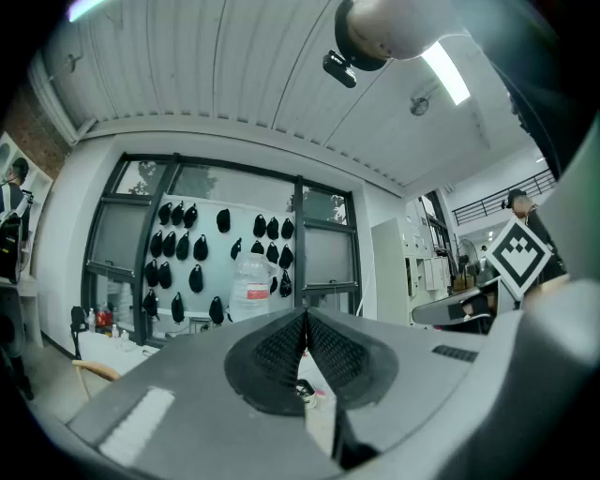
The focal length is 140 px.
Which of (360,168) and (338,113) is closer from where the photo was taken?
(338,113)

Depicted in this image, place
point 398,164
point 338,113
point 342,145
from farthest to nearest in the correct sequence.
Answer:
point 398,164, point 342,145, point 338,113

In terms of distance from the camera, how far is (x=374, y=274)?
166.8 centimetres

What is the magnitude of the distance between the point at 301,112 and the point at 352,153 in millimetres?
923

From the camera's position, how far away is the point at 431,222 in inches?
129.09

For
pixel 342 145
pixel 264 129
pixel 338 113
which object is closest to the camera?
pixel 338 113

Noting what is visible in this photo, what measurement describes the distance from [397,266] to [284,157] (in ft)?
6.037

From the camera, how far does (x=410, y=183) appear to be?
2.312 m

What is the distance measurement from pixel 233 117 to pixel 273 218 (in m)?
1.319

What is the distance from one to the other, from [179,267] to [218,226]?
23.46 inches

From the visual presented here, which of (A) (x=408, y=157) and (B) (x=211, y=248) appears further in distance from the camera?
(A) (x=408, y=157)

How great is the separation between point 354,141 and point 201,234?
2.187 m

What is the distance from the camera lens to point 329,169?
1.814 m

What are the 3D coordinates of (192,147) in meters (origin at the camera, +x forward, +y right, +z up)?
(1.276, -1.323, 1.102)

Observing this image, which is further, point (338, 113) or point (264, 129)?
point (264, 129)

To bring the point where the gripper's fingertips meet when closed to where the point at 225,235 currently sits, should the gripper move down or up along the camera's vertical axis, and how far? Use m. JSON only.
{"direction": "up", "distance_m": 0.085}

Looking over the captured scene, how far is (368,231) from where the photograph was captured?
72.23 inches

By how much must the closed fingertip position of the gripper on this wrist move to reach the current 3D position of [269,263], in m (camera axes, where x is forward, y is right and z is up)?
(0.827, -0.231, -0.118)

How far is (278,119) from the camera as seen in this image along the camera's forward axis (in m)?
1.336

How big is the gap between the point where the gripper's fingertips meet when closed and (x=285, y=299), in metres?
1.547

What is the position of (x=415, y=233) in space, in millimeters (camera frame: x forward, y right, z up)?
(1569, 1489, 64)

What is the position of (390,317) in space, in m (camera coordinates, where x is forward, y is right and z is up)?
(1.340, 1.004, -0.899)

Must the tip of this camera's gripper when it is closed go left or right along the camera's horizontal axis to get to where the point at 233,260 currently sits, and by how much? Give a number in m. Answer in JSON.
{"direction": "left", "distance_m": 0.726}

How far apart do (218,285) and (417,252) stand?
229.9 cm

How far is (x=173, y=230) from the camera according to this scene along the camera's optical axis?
119.3cm

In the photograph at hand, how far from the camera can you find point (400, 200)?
249.6 cm

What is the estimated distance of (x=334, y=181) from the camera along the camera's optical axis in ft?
6.652
